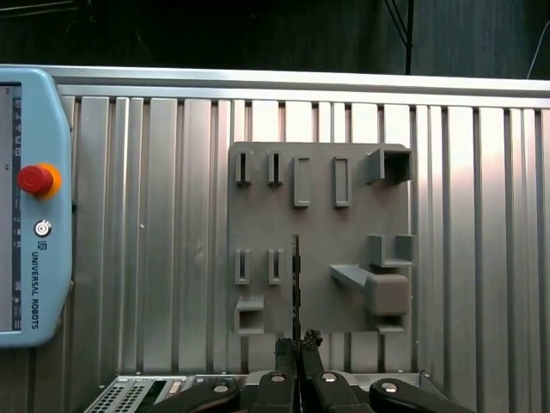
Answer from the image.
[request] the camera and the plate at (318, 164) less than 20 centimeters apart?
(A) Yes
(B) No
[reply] B
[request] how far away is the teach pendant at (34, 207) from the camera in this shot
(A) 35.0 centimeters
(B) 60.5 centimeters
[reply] A
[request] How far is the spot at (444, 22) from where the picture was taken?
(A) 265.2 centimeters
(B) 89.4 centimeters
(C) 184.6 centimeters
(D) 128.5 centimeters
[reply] D
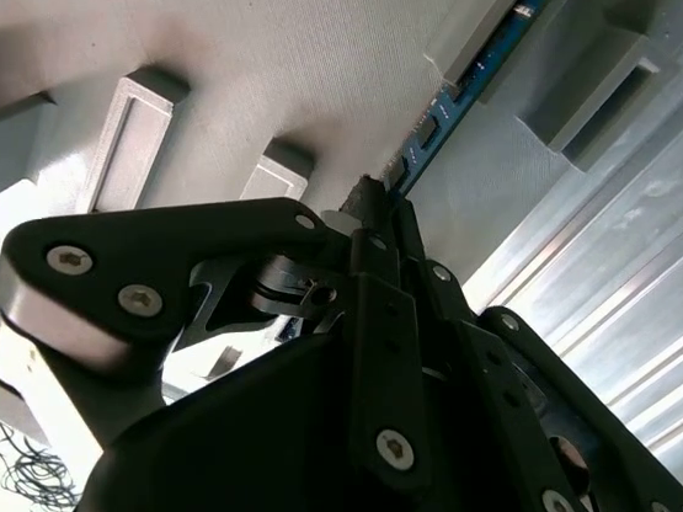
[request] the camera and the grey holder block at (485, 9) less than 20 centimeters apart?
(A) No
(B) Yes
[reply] B
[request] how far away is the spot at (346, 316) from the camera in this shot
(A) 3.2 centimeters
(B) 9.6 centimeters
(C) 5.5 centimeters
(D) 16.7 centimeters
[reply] B
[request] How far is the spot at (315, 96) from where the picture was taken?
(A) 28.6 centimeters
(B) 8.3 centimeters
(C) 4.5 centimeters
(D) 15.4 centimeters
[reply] D
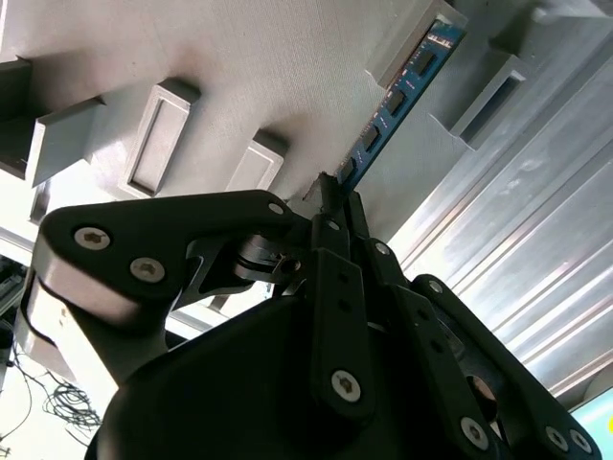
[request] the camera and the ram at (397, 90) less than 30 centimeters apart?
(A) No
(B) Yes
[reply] B
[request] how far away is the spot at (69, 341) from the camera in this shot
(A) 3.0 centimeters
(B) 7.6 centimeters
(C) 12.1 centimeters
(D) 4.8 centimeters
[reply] B
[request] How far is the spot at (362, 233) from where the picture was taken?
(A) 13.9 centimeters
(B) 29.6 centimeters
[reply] A
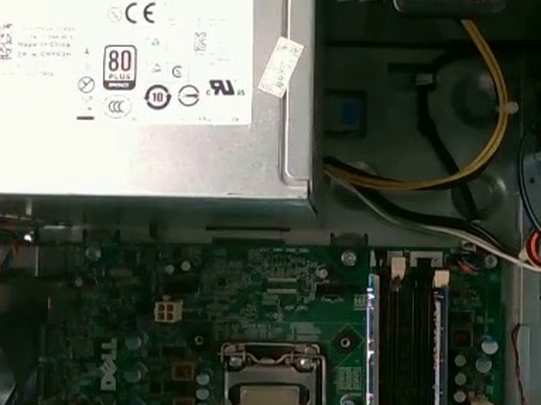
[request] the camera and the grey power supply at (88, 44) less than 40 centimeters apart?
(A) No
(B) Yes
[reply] B
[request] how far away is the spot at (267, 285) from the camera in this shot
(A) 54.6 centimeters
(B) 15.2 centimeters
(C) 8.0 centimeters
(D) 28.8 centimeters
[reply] D
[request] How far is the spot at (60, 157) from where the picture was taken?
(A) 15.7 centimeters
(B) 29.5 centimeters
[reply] A
